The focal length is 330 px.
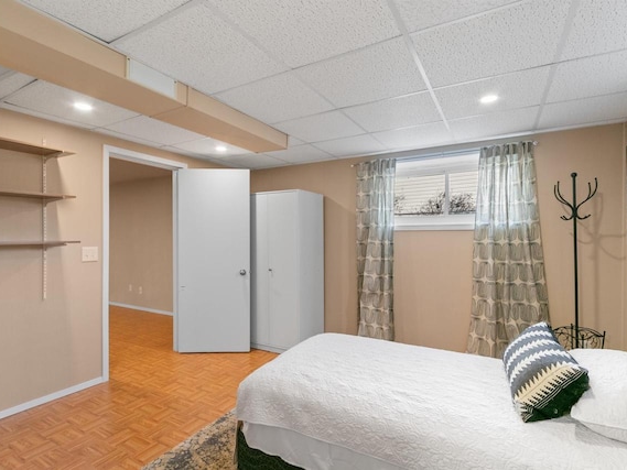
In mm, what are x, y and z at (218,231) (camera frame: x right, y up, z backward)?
(-1106, 39, -3918)

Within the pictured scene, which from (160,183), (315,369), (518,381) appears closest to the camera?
(518,381)

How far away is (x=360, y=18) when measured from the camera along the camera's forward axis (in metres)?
1.55

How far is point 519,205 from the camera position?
319 cm

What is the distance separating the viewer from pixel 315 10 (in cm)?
150

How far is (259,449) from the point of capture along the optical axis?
5.90 ft

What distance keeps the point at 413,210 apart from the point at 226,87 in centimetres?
248

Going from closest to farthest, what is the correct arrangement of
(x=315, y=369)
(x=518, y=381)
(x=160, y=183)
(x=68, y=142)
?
(x=518, y=381) < (x=315, y=369) < (x=68, y=142) < (x=160, y=183)

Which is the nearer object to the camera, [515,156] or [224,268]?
[515,156]

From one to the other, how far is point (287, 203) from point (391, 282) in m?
1.53

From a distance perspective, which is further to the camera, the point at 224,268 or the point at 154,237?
the point at 154,237

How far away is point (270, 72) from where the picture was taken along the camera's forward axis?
2.04 metres

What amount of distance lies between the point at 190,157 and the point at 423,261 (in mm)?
3062

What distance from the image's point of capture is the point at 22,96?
2364 mm

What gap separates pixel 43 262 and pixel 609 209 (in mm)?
4888

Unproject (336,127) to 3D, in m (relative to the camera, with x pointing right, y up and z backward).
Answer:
(0.21, 0.98, -3.02)

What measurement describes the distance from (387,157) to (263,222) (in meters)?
1.68

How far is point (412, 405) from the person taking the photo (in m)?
1.54

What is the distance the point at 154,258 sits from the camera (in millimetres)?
5957

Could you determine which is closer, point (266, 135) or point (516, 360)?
point (516, 360)

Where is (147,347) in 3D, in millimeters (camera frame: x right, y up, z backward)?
(-2027, -1372, -4102)

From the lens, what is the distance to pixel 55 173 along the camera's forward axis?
290 centimetres

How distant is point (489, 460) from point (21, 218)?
3.48m
